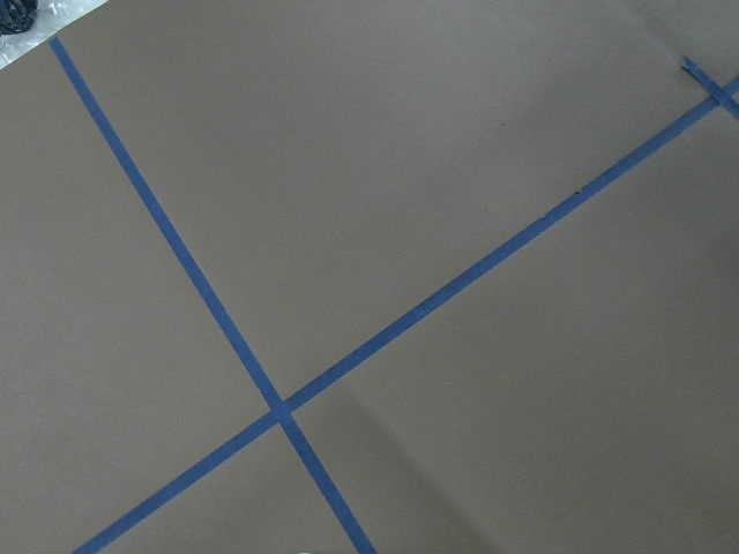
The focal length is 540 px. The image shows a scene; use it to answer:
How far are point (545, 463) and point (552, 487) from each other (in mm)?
15

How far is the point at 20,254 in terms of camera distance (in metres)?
0.428

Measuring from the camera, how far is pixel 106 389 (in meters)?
0.391

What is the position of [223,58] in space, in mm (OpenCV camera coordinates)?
(-125, -189, 457)

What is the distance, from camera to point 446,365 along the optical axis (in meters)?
0.371

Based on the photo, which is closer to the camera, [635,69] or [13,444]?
[13,444]

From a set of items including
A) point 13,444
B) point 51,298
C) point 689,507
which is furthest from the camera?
point 51,298

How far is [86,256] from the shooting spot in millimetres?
421

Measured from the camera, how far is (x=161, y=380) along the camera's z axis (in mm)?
389

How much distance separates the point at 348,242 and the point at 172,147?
170 millimetres

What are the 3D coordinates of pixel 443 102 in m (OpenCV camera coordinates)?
(0.058, -0.141, 0.425)

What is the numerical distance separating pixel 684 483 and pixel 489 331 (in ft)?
0.498

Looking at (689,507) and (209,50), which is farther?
(209,50)

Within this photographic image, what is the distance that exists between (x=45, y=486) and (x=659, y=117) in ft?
1.712

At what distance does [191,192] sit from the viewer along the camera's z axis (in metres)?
0.427

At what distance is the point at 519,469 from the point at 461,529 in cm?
5.3

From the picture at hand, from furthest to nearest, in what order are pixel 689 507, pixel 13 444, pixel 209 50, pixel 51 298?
pixel 209 50 → pixel 51 298 → pixel 13 444 → pixel 689 507

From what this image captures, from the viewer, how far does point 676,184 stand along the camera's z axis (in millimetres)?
388

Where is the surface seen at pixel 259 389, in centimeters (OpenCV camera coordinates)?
(-7.8, 7.7, 38.0)

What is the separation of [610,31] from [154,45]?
38.2 centimetres

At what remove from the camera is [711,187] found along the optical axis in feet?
1.263

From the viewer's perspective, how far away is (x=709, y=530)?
32.8 cm

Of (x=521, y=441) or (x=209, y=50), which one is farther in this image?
(x=209, y=50)
